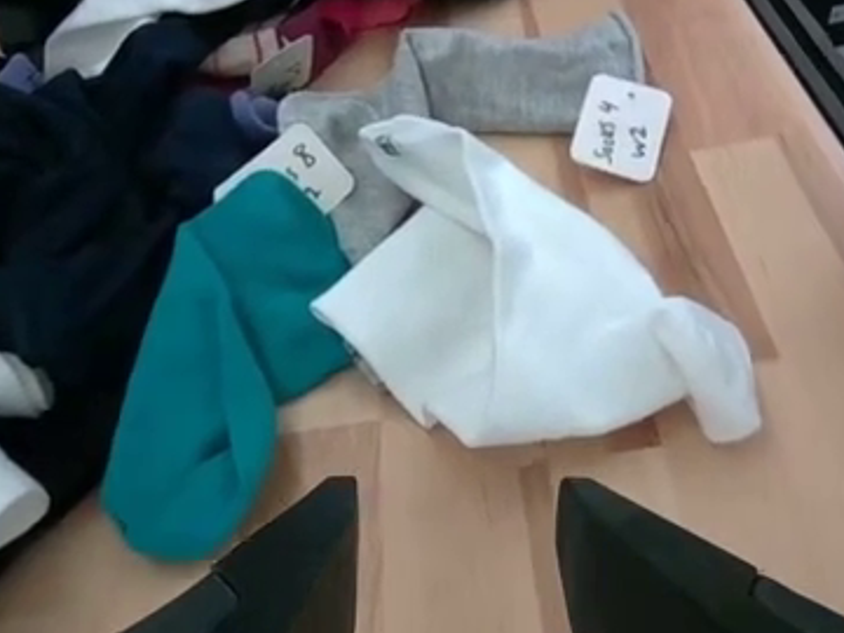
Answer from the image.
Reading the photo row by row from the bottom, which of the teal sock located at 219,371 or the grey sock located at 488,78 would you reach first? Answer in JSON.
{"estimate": "the teal sock"}
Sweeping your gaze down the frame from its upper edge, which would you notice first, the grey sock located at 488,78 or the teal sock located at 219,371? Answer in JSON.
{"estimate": "the grey sock"}
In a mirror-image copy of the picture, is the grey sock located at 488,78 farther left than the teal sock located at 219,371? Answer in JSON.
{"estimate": "yes"}
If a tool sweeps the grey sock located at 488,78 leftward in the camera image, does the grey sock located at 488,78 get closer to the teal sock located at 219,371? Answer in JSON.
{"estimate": "yes"}
